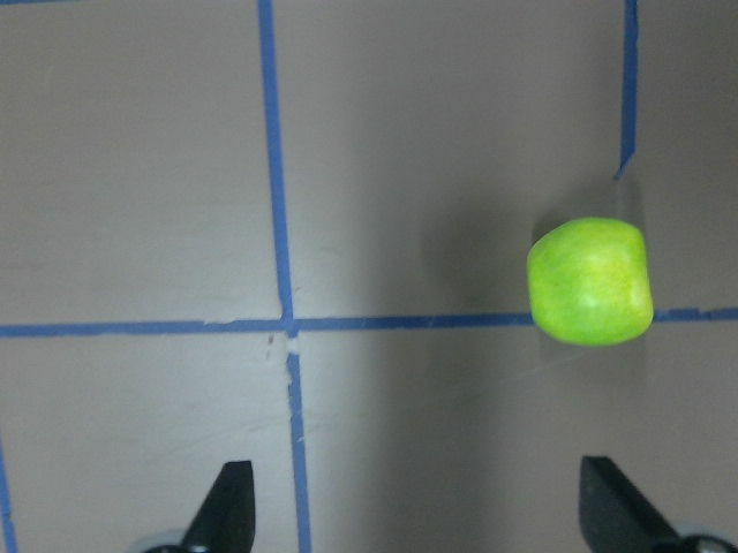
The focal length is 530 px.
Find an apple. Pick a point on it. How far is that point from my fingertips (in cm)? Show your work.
Where the fingertips would meet: pixel (413, 470), depth ≈ 16.0 cm
Apple: pixel (588, 267), depth ≈ 32.0 cm
Forward = object depth - fingertip depth = 32.0 - 16.0 = 16.0 cm
Right of the fingertips ≈ 11.7 cm
Down from the fingertips ≈ -6.4 cm
Total distance = sqrt(forward^2 + right^2 + down^2) = sqrt(16.0^2 + 11.7^2 + (-6.4)^2) = 20.8 cm
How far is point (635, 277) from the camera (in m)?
0.318
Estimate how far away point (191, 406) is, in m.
0.408
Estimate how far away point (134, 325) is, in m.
0.400
